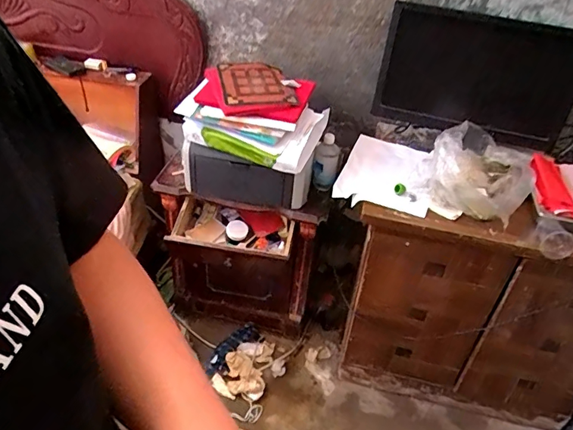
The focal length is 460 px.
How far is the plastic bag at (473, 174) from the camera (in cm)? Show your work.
Opposite edges: (429, 153), (524, 200)
Real span ~ 27.9 cm
Apparent span = sqrt((524 - 429)**2 + (200 - 153)**2) = 106 px
Depth = focal length * real span / apparent span = 460 * 27.9 / 106 = 121.1 cm
